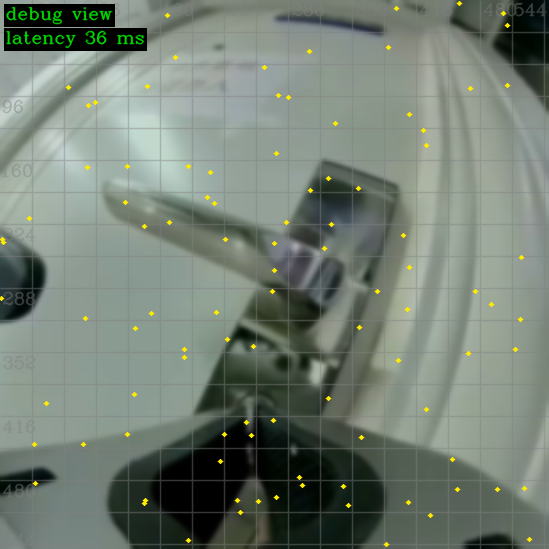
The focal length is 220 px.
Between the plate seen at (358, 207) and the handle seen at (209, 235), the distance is 13 centimeters.
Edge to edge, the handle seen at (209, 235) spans 2 centimeters.
